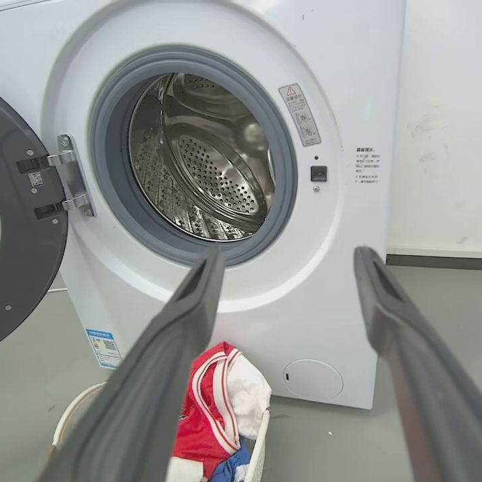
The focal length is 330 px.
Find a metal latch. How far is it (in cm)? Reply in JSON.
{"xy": [63, 161], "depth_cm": 52.7}
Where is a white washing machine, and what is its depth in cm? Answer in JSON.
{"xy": [174, 132], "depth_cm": 87.7}
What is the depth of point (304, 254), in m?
0.52
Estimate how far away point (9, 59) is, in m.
0.47
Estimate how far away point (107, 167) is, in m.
0.54
